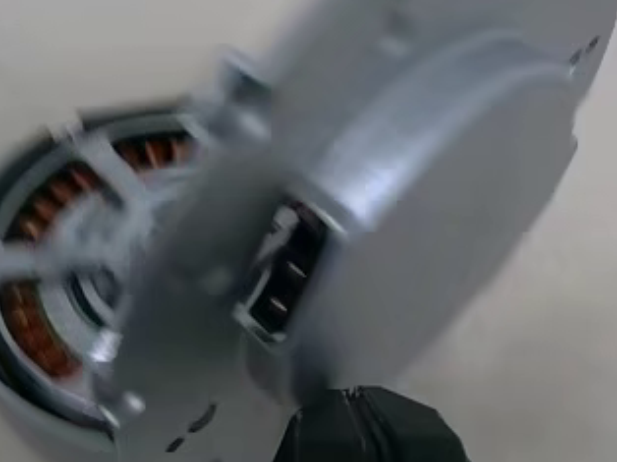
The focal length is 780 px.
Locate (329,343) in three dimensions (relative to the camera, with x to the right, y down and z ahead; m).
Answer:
(0.002, 0.014, 0.092)

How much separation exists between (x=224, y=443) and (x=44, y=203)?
0.289ft

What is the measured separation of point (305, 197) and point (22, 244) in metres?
0.104

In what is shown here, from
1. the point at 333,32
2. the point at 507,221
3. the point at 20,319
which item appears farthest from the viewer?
the point at 20,319

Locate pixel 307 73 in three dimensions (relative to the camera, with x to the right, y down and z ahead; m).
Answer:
(0.000, -0.016, 0.081)

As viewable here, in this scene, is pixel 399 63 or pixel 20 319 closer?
pixel 399 63

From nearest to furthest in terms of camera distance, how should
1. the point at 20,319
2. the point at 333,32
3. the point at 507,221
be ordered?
the point at 333,32, the point at 507,221, the point at 20,319

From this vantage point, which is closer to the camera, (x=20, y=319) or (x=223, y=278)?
(x=223, y=278)

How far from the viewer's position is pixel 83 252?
0.540 ft

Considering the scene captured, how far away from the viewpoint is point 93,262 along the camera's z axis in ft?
0.534

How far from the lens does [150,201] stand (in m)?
0.171

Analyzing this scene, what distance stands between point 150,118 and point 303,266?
4.57 inches

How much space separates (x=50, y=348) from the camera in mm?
156

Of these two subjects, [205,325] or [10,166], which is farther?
[10,166]

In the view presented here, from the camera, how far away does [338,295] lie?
0.290ft

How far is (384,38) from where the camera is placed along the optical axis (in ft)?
0.278

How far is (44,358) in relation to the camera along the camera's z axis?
0.506 ft

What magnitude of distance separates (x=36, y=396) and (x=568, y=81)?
0.113 meters

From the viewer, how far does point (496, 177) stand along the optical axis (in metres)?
0.100

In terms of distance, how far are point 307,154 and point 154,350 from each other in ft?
0.093

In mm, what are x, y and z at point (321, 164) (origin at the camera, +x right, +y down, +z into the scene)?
(1, -7, 86)

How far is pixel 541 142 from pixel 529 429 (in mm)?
84

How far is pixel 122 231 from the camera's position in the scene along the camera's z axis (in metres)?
0.167
